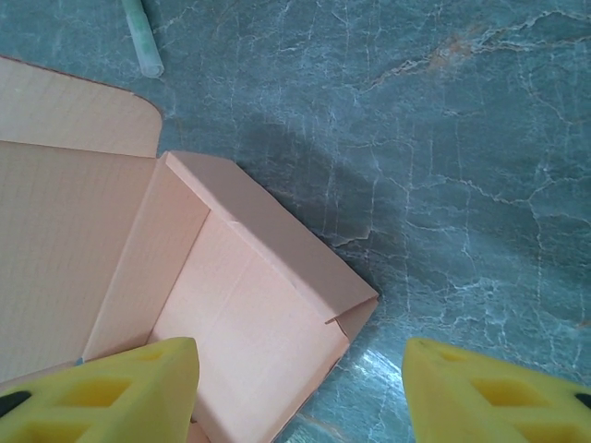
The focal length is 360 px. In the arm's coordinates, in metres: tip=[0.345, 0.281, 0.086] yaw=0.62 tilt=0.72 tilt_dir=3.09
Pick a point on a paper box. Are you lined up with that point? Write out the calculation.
Paper box: pixel (130, 248)
Going straight down, the gripper lands at: (359, 318)
Error right in the image ≈ -0.114 m
Error up in the image ≈ 0.018 m
Image right, in the arm's axes = (cos(yaw), sin(yaw)) = (cos(0.62), sin(0.62)) = (0.814, 0.581)
Image up, in the arm's axes = (-sin(yaw), cos(yaw)) = (-0.581, 0.814)
Move = error right × image right + error up × image up = -0.114 × (0.814, 0.581) + 0.018 × (-0.581, 0.814) = (-0.103, -0.052) m
Goal = tip + move = (0.345, 0.281) + (-0.103, -0.052) = (0.242, 0.229) m
Distance to move = √((-0.103)² + (-0.052)²) = 0.115 m
Lined up (within 0.02 m)? 0.115 ≥ 0.02, so no
